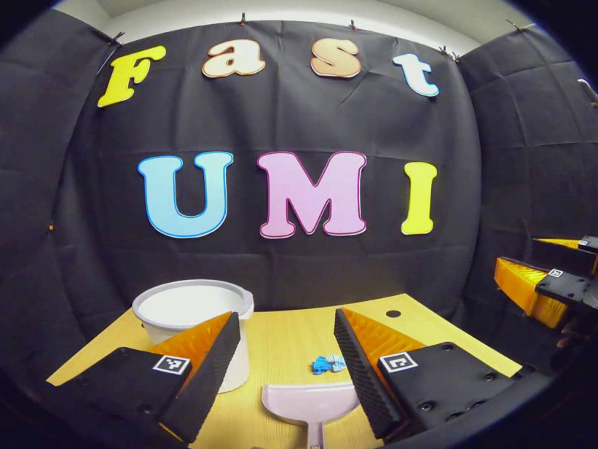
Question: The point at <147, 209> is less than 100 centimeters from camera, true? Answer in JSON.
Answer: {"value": true}

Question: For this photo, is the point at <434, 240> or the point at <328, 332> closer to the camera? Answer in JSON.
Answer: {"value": "point at <328, 332>"}

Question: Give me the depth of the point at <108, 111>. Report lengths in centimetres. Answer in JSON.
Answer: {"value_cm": 51.9}

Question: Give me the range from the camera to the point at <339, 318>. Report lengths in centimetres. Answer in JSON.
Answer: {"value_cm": 13.3}

